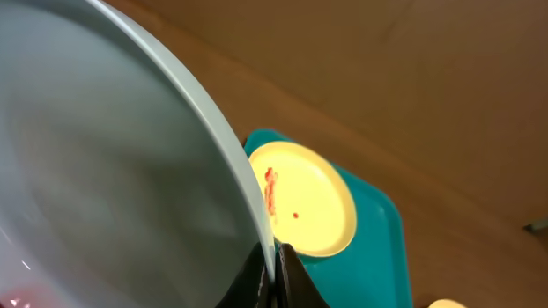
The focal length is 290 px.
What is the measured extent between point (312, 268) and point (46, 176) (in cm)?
31.4

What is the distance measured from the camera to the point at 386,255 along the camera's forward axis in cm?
44.4

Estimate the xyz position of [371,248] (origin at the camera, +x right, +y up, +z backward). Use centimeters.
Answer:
(15.0, -14.6, -43.9)

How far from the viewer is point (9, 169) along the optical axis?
13.3cm

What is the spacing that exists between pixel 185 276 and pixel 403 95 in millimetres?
574

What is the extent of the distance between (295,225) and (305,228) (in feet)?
0.051

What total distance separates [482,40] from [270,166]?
429 mm

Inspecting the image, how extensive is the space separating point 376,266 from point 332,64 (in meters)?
0.370

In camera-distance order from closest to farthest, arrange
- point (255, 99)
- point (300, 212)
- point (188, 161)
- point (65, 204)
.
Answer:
1. point (188, 161)
2. point (65, 204)
3. point (300, 212)
4. point (255, 99)

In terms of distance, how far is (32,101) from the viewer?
0.376ft

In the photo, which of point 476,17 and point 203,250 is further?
point 476,17

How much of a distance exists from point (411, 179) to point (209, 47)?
0.514m

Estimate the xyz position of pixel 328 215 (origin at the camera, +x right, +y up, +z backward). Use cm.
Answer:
(8.2, -9.3, -43.4)

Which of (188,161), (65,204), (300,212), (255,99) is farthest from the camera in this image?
(255,99)

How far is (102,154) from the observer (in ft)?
0.376

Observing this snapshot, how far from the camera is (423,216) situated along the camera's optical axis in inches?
22.34

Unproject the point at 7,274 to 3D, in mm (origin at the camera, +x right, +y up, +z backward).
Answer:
(-134, -61, -142)

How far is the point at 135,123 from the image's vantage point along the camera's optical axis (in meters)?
0.102

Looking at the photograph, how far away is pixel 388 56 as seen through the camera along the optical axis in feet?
1.754

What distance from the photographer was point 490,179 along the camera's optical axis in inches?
26.96

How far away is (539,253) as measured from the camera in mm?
720

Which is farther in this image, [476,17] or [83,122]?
[476,17]

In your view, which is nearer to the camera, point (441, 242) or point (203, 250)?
point (203, 250)
